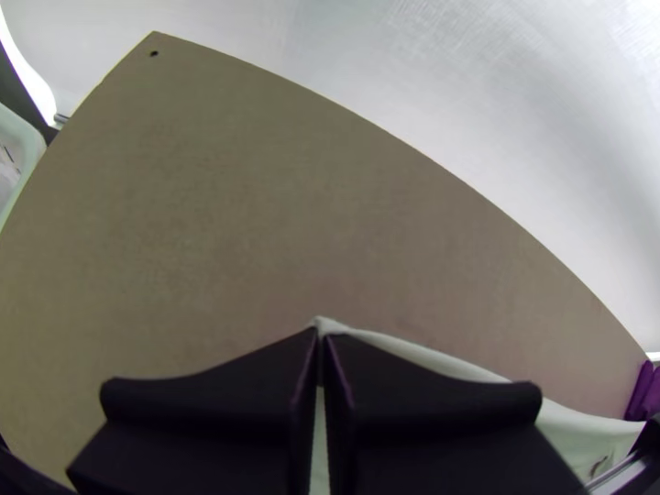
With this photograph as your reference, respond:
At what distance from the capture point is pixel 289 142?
8.33 inches

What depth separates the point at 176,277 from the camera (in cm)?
16.7

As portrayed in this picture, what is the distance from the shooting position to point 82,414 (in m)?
0.124

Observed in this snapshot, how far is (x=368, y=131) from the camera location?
0.779ft

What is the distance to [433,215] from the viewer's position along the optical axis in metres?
0.238

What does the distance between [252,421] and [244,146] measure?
0.193 m

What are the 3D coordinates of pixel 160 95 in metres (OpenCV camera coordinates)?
(-0.122, -0.112, 0.188)

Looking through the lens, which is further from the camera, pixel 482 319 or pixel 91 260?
pixel 482 319

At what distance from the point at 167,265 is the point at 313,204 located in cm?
10.0

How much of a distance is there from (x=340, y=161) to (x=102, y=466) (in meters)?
0.218

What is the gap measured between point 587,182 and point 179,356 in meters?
0.429

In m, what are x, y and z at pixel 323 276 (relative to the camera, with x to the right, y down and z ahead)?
(-0.004, 0.018, 0.196)

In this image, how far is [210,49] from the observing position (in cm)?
21.0

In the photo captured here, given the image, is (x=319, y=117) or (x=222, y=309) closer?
(x=222, y=309)

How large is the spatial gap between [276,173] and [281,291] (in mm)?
77

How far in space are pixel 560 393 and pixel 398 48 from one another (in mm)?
389

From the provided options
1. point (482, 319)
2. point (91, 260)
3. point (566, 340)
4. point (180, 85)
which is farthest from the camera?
point (566, 340)

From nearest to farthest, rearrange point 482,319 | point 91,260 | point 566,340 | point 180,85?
1. point 91,260
2. point 180,85
3. point 482,319
4. point 566,340

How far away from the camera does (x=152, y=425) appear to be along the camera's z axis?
3.8cm

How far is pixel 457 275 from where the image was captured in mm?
232

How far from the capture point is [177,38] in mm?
203

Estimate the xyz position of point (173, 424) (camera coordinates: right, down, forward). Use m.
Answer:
(-0.023, 0.026, 0.037)

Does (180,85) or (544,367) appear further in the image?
(544,367)
